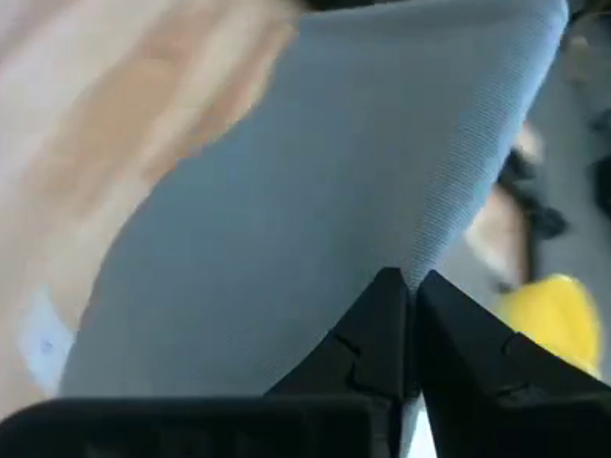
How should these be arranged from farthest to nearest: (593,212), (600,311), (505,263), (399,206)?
1. (593,212)
2. (600,311)
3. (505,263)
4. (399,206)

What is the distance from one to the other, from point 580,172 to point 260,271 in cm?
339.4

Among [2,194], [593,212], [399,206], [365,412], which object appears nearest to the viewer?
[365,412]

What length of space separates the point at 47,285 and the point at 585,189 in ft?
10.762

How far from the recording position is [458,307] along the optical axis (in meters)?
0.083

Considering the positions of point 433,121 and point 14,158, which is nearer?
point 433,121

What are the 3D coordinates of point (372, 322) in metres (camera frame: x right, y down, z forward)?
(0.011, 0.015, 0.079)

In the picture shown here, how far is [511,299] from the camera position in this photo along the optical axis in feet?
1.572

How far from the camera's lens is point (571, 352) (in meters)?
0.430

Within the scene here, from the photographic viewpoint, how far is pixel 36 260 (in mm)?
287

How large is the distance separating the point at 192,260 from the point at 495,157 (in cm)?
8.7

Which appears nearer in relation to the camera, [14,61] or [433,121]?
[433,121]

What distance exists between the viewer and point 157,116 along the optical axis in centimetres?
36.3

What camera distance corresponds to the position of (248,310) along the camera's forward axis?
130mm

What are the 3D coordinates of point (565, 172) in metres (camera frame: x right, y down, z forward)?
(1.566, -0.340, 2.854)

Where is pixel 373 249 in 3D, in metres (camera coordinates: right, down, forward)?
(0.016, 0.005, 0.114)

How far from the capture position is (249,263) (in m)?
0.136

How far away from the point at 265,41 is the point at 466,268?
299 mm

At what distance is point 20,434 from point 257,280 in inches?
3.72

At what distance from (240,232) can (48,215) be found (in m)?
0.200

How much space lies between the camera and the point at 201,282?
142 mm

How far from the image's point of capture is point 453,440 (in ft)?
0.241

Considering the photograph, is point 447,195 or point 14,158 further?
point 14,158
